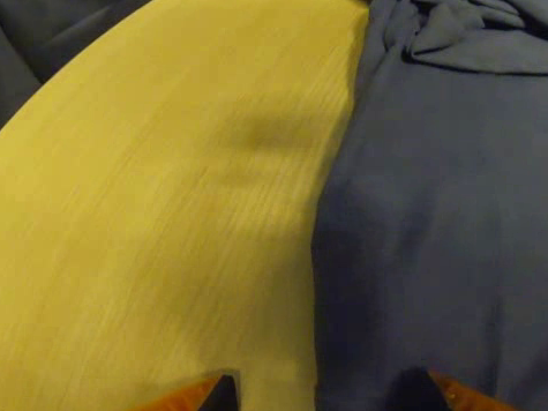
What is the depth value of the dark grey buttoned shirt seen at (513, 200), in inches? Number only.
6.0
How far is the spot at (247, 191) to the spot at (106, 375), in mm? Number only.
125
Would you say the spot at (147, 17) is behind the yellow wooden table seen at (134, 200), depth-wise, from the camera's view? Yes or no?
Yes.
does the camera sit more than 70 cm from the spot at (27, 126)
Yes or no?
No.
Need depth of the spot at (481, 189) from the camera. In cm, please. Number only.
15.9
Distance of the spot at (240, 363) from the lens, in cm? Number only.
13.8
